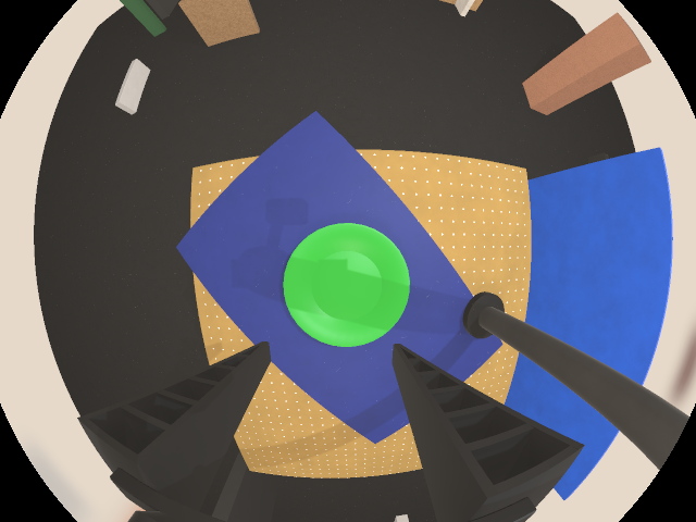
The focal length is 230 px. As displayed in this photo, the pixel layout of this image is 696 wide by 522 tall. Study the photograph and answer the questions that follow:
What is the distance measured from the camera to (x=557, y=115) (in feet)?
3.865

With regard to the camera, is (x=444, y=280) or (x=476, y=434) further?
(x=444, y=280)

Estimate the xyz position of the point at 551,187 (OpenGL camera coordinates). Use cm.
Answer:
(50.1, 18.0, -40.0)

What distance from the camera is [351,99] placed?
1144mm

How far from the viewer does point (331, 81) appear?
1126 millimetres

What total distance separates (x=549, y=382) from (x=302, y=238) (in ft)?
2.245

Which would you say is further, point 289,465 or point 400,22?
point 400,22

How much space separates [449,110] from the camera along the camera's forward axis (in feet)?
3.824

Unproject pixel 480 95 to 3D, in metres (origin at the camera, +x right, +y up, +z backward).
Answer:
(0.921, 1.156, -1.157)

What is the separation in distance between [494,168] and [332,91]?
3.885ft

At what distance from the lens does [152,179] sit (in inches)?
44.57

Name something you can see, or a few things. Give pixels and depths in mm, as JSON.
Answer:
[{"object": "plate", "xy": [346, 285], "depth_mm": 375}]

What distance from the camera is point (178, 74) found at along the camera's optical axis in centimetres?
105.2

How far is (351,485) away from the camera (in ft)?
4.635

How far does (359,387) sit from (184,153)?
159.1cm

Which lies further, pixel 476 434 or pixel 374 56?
pixel 374 56

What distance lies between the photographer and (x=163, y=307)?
3.980 ft

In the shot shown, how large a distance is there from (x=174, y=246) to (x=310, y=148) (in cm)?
131.7
